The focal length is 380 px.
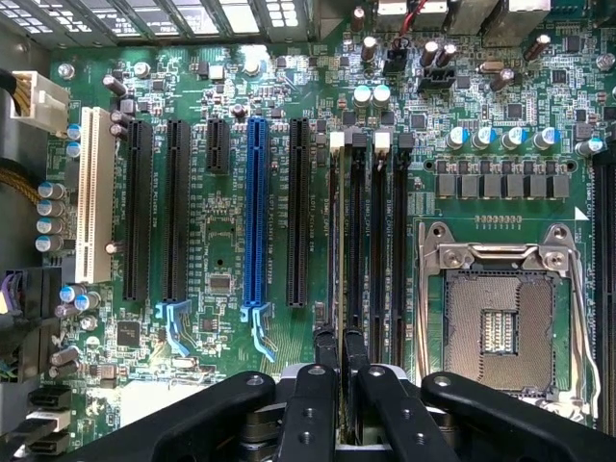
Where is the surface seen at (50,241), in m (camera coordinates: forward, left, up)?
(0.189, 0.129, -0.003)

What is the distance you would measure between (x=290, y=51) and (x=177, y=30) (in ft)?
0.18

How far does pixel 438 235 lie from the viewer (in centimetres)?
18.1

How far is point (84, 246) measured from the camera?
0.18 metres

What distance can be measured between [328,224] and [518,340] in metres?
0.10

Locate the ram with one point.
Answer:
(338, 241)

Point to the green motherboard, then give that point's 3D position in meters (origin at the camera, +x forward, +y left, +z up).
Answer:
(222,261), at (0.190, 0.042, -0.013)

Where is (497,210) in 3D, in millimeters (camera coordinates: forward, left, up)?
(180, -91, 12)

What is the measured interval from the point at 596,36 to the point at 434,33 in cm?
7.6

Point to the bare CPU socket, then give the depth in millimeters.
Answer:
(500, 318), 177 millimeters

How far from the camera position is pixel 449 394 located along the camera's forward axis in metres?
0.09

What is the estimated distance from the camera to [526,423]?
0.254ft

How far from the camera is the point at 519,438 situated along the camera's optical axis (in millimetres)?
78

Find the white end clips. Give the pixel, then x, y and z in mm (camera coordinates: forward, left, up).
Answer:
(338,140), at (169, -14, 43)

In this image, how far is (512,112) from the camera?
0.594ft

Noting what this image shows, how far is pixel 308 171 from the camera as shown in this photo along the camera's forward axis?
0.18 meters

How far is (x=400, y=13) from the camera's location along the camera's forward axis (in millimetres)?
172

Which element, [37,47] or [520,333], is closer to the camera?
[520,333]
